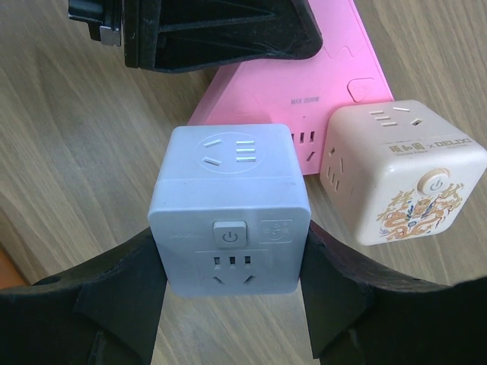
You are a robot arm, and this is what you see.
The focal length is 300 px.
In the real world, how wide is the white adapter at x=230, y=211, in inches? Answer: About 2.2 inches.
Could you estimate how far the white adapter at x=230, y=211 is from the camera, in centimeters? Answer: Looks like 10.3 centimeters.
